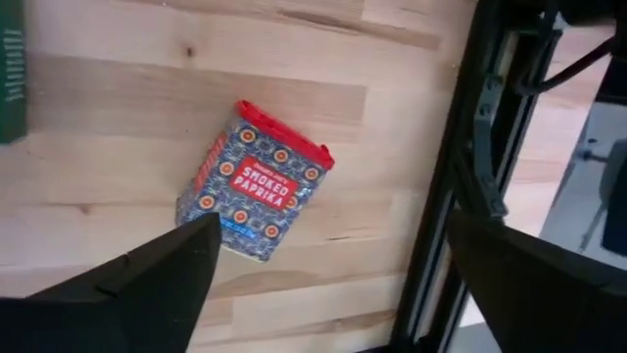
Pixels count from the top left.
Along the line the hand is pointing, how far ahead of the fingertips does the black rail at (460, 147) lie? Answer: 15.2cm
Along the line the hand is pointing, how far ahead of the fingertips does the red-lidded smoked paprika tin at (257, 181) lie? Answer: 7.8cm
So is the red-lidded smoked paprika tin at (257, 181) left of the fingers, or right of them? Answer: Left
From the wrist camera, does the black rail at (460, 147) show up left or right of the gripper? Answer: Right
